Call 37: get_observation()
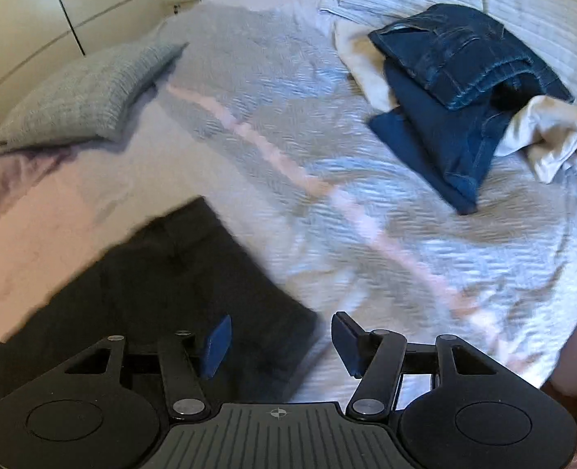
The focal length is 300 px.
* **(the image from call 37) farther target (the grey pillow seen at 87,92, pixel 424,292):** the grey pillow seen at 87,92
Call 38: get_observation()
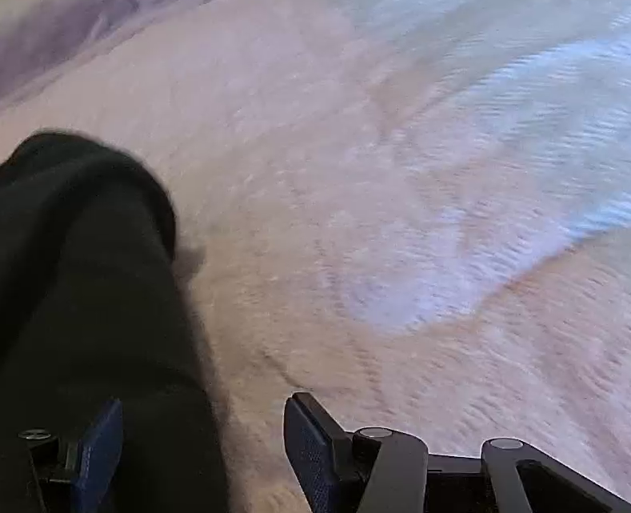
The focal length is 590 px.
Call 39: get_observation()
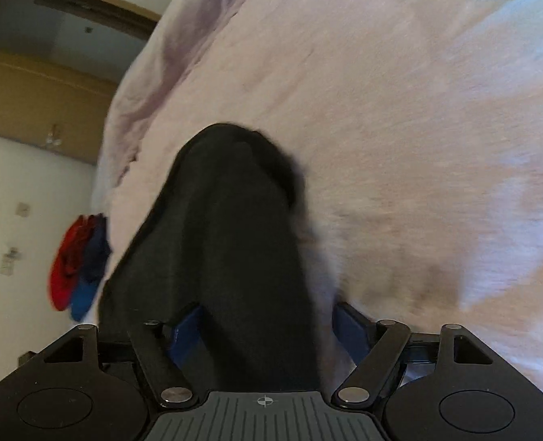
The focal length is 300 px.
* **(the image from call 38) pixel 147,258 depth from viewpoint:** 8.8 inches
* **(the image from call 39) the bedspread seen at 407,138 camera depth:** 5.0 inches
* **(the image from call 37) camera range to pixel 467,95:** 11.9 inches
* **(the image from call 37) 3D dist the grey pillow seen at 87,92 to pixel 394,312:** 22.3 inches
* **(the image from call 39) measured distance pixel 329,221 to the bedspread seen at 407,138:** 2.3 inches
